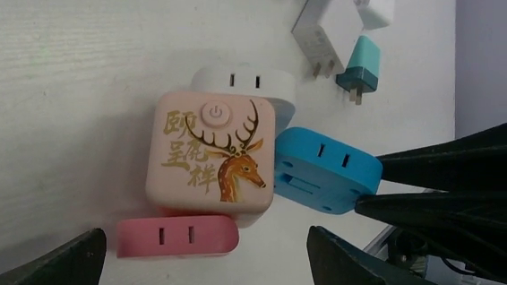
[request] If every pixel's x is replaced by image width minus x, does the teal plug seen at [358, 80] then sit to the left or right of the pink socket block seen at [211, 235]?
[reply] left
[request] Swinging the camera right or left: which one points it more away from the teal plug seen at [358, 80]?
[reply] left
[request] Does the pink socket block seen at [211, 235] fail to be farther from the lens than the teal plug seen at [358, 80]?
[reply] yes
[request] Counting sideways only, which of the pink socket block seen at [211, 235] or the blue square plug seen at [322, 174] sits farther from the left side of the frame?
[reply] the blue square plug
